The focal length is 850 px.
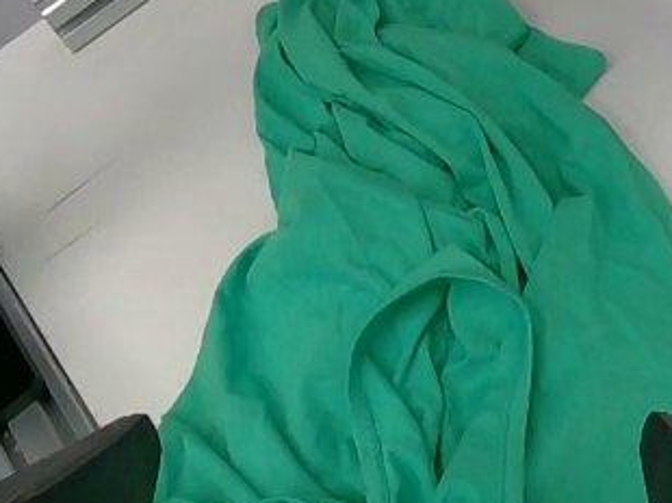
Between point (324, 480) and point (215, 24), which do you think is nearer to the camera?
point (324, 480)

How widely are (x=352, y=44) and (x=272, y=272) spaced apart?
6.14 inches

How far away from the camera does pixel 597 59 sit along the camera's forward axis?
1.631 ft

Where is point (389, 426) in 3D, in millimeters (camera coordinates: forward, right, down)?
(370, 24, 78)

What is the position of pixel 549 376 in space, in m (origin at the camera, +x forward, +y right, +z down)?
(0.363, 0.094, 0.055)

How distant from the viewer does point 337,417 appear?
0.397 m

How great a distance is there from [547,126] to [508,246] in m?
0.090

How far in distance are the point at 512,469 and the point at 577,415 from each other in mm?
41

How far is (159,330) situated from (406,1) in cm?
25.7

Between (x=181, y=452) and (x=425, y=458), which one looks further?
(x=181, y=452)

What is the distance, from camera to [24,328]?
53.0 cm

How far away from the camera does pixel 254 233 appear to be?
51.8cm

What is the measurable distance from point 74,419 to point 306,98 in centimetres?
23.3

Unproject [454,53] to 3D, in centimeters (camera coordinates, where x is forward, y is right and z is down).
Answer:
(49.7, 6.9, -11.3)

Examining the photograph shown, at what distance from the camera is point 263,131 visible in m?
0.545

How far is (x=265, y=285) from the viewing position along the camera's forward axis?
0.442 m

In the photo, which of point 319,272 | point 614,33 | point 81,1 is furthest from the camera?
point 81,1

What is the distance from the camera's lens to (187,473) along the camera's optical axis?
39.7 centimetres

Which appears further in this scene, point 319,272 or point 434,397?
point 319,272

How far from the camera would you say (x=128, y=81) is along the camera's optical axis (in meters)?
0.651

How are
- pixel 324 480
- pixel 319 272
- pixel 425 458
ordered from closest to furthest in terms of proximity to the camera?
pixel 425 458
pixel 324 480
pixel 319 272

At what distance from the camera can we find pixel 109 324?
0.515 m

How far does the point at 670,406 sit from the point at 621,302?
0.055 m
